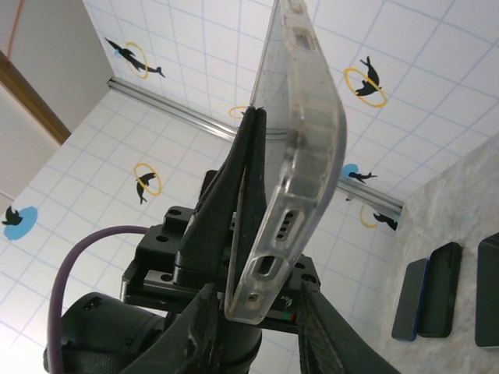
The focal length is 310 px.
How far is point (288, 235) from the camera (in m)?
0.068
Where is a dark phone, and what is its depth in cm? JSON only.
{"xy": [444, 264], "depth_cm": 49.0}
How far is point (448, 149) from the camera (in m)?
0.624
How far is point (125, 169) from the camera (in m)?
0.865
